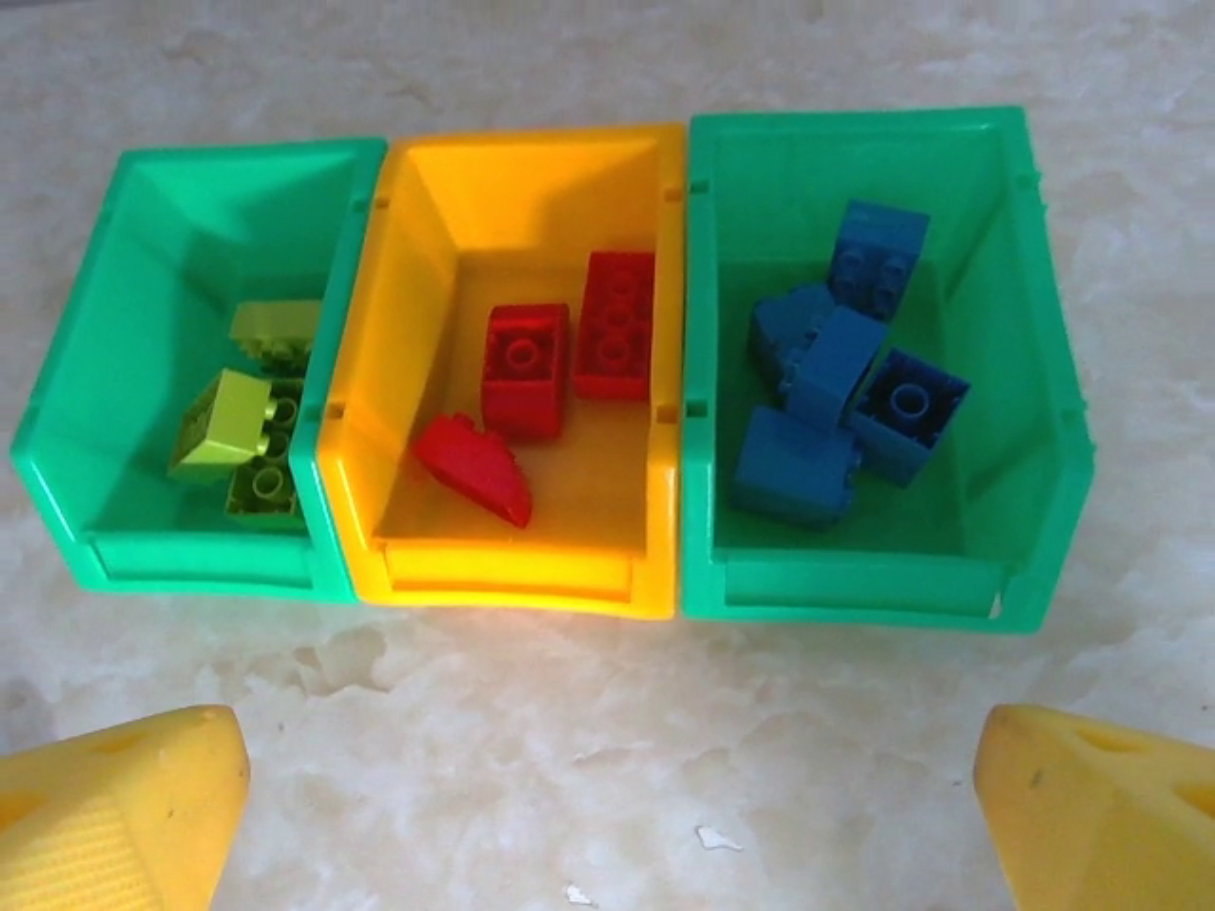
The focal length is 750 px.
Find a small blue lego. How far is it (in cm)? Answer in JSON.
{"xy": [908, 403], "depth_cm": 27.4}
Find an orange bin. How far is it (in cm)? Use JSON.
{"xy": [486, 219], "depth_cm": 33.0}
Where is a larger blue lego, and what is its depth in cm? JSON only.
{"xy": [786, 321], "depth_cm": 29.4}
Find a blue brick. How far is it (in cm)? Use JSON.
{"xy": [794, 469], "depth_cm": 27.2}
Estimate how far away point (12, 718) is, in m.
0.32
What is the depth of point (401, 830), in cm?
28.0
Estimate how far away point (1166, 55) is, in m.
0.36
